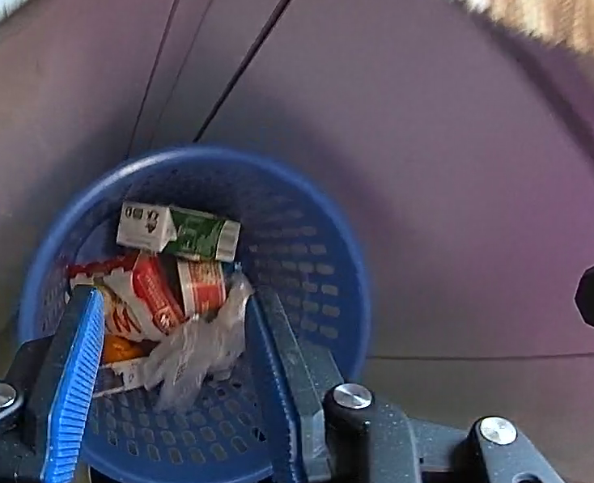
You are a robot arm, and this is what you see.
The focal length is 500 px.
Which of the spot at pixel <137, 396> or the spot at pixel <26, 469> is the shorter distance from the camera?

spot at pixel <26, 469>

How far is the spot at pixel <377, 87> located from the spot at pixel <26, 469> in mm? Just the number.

289

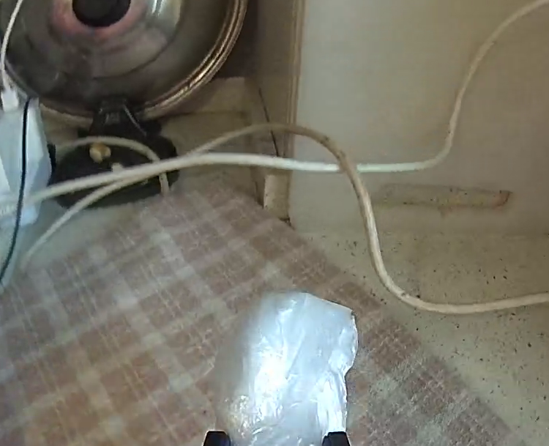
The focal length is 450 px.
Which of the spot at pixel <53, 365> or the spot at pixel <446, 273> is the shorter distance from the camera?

spot at pixel <53, 365>

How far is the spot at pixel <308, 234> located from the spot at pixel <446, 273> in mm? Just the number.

118

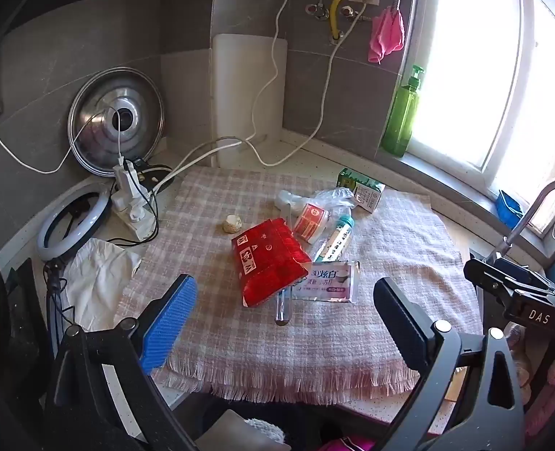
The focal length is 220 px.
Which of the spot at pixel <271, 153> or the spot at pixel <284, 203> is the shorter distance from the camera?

spot at pixel <284, 203>

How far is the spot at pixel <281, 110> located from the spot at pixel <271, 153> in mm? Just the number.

154

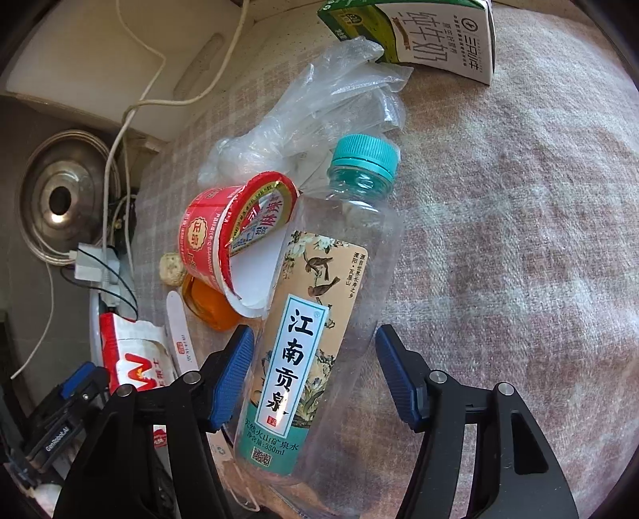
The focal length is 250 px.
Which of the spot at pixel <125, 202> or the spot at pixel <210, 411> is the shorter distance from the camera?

spot at pixel <210, 411>

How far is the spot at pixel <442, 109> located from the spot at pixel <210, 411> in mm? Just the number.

184

